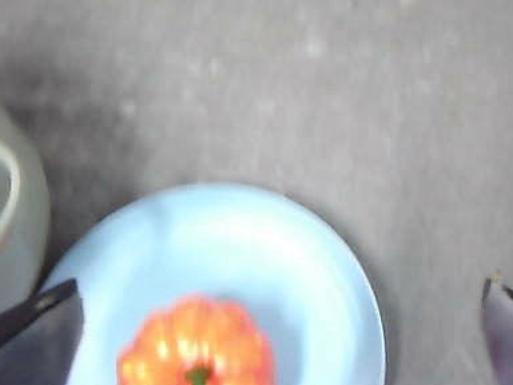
To reach the pumpkin at (197, 378), does the handle at (4, 218) need to go left or right, judging by the image?
Right
Is 50 millimeters of forward travel enough to carry the fingertips beyond the point where they line up with the handle at (4, 218)? True or false?
False
Looking from the pumpkin at (197, 378) in the image, is the handle at (4, 218) up or down?
Up
